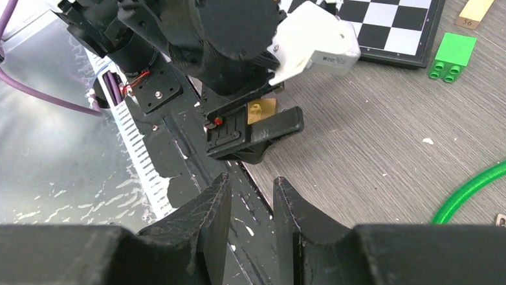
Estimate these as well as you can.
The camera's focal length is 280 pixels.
Query: Lateral offset direction of the silver key @ (x=504, y=219) relative to the TCP: left or right?
Result: right
Query: how far in front of the tool tip is the silver key @ (x=504, y=219), along the approach
Answer in inches.
Result: 1.5in
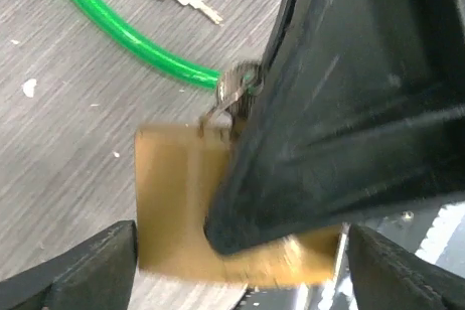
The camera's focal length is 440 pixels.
Query: Lateral offset direction of the brass padlock @ (x=181, y=151) relative to the TCP: left or right?
Result: left
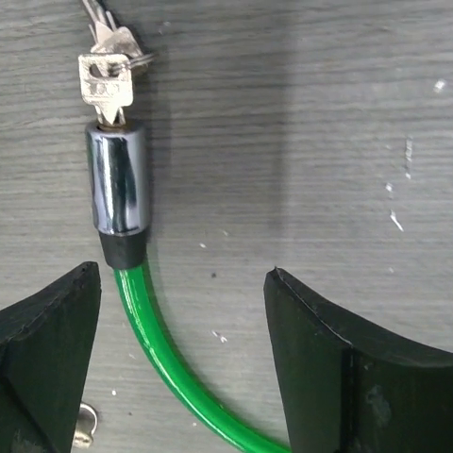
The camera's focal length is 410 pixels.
Query: Lateral offset direction of the key @ (x=106, y=87) relative to the TCP: left or right?
Result: left
